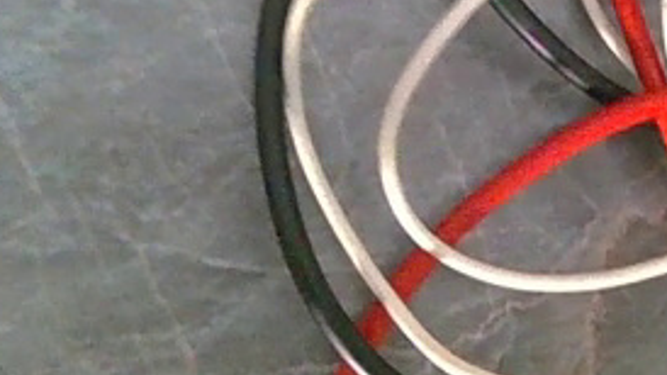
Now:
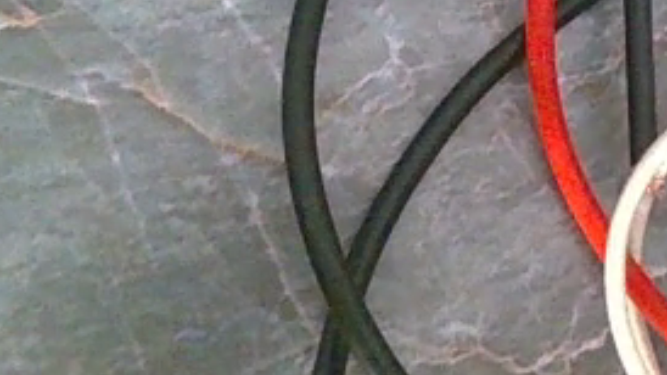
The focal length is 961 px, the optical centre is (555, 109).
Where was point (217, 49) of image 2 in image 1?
out of view
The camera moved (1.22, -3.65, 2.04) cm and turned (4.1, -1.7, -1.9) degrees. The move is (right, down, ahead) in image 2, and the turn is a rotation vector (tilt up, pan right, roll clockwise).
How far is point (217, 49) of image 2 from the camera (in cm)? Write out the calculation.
In image 1: out of view, so can't triangulate
Depth ~ 10.3 cm
